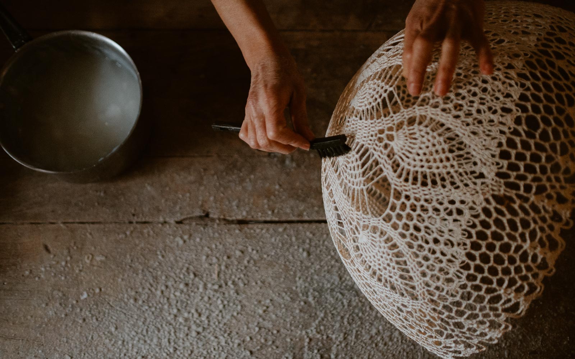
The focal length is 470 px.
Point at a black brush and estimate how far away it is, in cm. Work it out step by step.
Location: (315, 144)
Opposite edges: (211, 126), (350, 149)
Apparent size = √((350 - 211)² + (149 - 126)²) = 141 px
Actual size ≈ 16.5 cm
Depth = focal length × actual size / apparent size = 470 × 16.5 / 141 = 55.0 cm
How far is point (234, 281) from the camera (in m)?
0.782
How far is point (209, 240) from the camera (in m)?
0.803
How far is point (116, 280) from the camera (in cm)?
79.4
